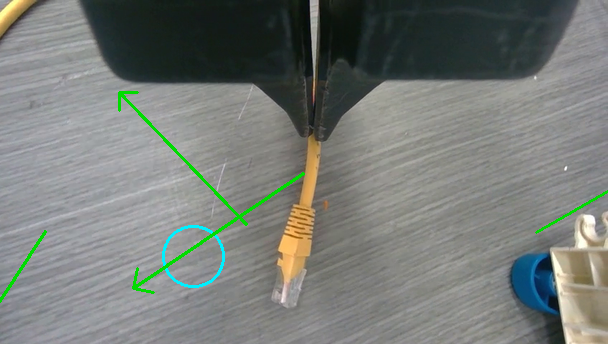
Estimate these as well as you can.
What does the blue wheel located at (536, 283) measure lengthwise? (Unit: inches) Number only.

1.0

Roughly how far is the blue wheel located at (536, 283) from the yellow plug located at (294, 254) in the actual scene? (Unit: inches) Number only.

4.5

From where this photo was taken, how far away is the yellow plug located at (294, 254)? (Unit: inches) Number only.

5.2

